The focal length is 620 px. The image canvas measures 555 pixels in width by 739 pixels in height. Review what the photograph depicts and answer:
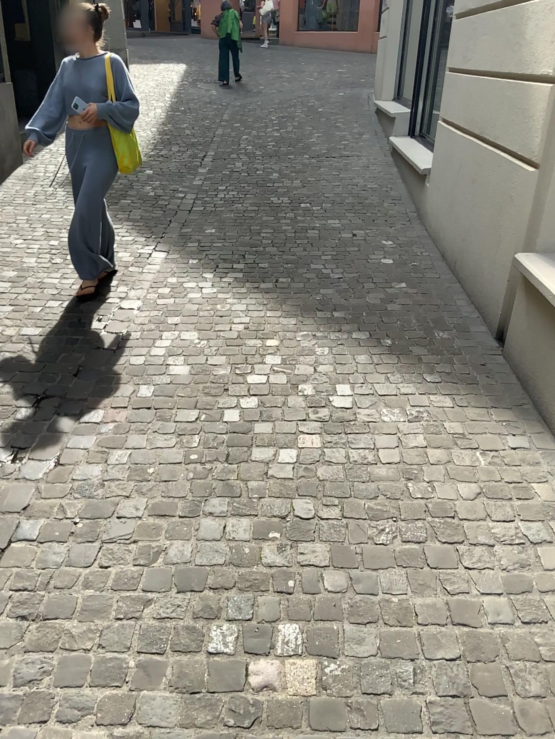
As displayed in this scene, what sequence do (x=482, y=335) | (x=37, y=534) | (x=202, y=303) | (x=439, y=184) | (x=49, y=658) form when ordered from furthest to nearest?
(x=439, y=184) > (x=202, y=303) > (x=482, y=335) > (x=37, y=534) > (x=49, y=658)

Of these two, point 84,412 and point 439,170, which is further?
point 439,170

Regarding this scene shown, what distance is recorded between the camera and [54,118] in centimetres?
370

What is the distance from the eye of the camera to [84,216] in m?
3.77

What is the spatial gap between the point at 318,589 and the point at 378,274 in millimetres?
2870

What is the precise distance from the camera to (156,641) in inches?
67.2

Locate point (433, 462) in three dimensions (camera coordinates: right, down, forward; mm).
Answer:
(617, 395, 2420)

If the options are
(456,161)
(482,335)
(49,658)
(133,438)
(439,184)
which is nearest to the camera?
(49,658)

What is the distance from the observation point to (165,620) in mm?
1764

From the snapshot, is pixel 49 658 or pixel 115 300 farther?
pixel 115 300

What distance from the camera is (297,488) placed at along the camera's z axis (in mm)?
2287

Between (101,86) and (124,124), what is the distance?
237mm

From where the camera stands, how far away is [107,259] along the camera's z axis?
3.88 metres

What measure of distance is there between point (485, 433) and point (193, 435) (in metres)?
1.22

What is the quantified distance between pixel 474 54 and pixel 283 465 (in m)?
3.24

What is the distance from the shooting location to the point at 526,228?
3033 mm

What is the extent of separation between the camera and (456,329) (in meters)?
3.53

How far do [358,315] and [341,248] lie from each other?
4.25 feet

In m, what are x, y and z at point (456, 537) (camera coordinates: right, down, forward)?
(0.60, 0.58, 2.05)

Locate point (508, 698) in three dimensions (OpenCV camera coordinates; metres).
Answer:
(0.59, 0.85, 1.55)

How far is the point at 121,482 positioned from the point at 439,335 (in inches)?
77.9

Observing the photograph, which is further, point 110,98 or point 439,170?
point 439,170

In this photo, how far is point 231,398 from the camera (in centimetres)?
286
